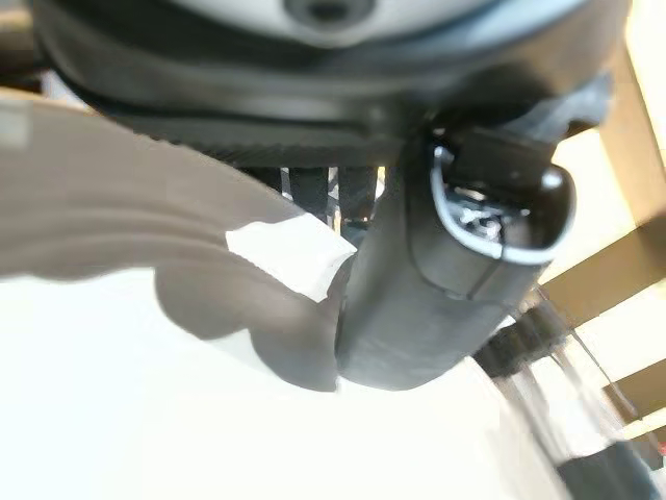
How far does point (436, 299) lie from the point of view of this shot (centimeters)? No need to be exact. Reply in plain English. Looking through the camera, point (436, 299) is about 6 centimeters away.
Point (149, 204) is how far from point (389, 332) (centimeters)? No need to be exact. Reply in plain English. Between point (389, 332) and point (149, 204), the distance is 9 centimeters.
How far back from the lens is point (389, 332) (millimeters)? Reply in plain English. Relative to the camera, point (389, 332) sits at a depth of 72 millimeters.
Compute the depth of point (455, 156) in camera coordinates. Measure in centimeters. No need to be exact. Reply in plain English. In camera coordinates, point (455, 156) has a depth of 6 centimeters.
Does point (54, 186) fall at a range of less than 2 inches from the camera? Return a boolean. false
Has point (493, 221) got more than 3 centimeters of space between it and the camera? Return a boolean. true
